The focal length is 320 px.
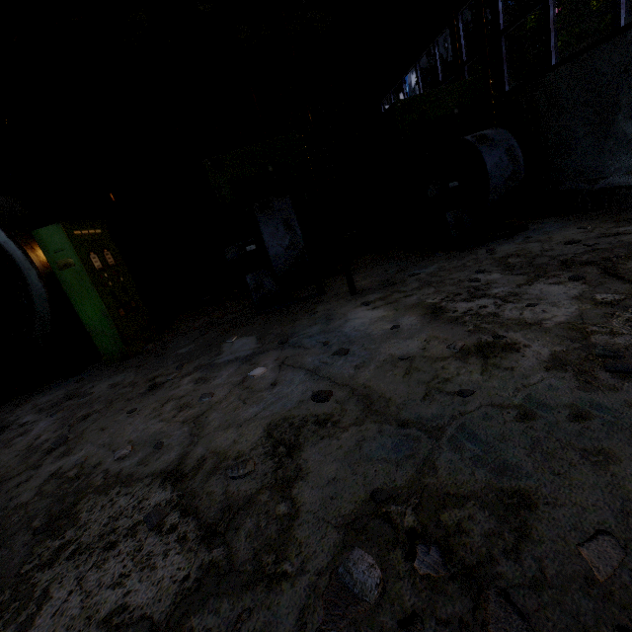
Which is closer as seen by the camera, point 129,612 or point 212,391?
point 129,612

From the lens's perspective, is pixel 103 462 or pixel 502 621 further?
pixel 103 462

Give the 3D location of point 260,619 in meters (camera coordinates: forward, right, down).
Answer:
(1.36, -0.24, 1.30)

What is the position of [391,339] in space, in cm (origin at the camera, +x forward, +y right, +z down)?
(344, 82, 25)

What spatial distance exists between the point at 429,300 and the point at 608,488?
2888mm

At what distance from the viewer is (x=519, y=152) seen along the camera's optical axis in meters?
5.40

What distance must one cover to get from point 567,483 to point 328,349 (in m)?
2.44

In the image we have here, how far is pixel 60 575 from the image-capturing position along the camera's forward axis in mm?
1857

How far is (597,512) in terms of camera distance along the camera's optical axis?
1363mm

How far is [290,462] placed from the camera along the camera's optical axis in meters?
2.16

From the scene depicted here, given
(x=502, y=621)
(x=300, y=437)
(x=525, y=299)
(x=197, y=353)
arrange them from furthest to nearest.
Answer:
(x=197, y=353), (x=525, y=299), (x=300, y=437), (x=502, y=621)

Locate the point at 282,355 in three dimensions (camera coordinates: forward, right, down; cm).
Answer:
(389, -41, 48)

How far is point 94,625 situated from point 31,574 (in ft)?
2.53

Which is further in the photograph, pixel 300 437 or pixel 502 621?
pixel 300 437

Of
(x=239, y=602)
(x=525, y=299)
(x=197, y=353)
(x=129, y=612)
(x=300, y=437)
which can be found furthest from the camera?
(x=197, y=353)

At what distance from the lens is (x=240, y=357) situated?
4203mm

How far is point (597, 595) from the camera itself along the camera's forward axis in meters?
1.12

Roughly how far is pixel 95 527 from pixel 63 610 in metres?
0.52

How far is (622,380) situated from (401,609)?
191 centimetres

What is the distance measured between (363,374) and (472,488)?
4.58 ft

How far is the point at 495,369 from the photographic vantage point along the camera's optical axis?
245 cm

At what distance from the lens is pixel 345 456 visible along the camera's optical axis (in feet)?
6.79

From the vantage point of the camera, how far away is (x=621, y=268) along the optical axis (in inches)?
135
